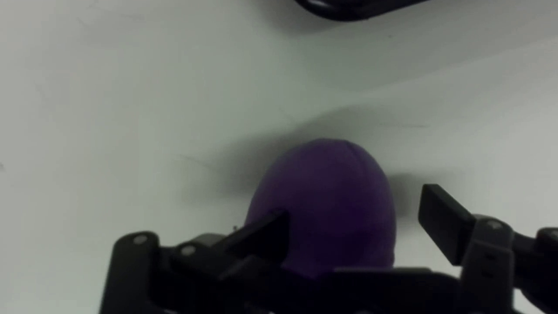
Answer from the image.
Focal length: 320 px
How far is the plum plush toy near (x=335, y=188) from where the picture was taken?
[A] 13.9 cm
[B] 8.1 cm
[A] 13.9 cm

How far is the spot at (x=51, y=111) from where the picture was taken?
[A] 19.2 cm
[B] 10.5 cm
[A] 19.2 cm

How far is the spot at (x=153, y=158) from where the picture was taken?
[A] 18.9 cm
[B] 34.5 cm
[A] 18.9 cm

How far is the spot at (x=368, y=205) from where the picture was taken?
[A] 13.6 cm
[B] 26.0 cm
[A] 13.6 cm

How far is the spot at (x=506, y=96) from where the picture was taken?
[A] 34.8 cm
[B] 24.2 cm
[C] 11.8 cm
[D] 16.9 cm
[D] 16.9 cm

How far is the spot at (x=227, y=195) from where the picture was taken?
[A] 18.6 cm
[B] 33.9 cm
[A] 18.6 cm

